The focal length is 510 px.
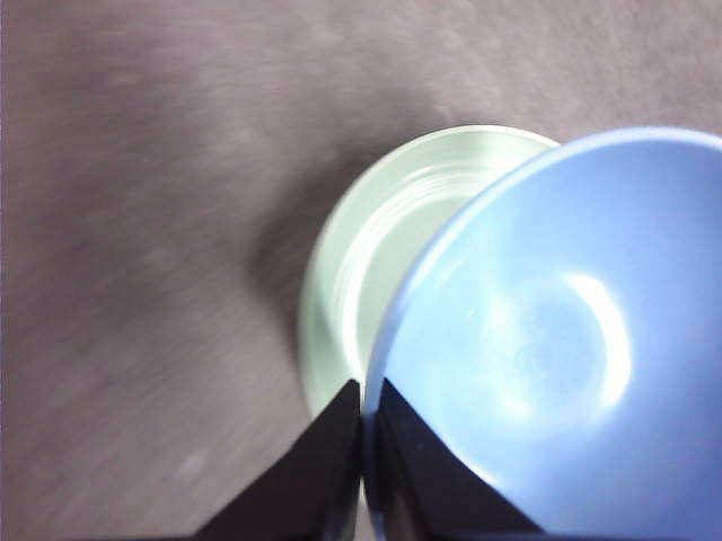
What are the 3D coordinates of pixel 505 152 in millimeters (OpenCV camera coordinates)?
(71, -61, 266)

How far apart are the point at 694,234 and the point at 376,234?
13.6 cm

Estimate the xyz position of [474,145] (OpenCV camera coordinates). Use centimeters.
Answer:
(5.3, -6.3, 25.9)

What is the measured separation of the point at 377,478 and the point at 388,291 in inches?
5.90

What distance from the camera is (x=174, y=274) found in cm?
22.9

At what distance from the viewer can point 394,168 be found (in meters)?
0.243

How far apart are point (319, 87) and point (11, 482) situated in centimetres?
22.1

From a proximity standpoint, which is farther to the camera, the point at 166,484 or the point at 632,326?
the point at 166,484

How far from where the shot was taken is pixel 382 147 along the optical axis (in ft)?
0.883

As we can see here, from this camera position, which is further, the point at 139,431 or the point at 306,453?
the point at 139,431

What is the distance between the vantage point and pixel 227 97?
0.250 meters

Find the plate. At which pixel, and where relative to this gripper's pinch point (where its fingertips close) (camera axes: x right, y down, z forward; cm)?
[361, 264], offset (-0.5, -3.3, 12.3)

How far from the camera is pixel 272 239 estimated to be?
0.244 m

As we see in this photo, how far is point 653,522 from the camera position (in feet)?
0.497

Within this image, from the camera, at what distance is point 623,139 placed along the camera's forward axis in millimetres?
124

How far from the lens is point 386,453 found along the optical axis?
9.6 centimetres

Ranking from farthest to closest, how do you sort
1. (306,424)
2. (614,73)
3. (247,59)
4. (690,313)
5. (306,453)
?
(614,73) > (247,59) > (306,424) > (690,313) > (306,453)

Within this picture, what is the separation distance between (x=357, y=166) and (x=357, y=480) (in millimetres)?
184
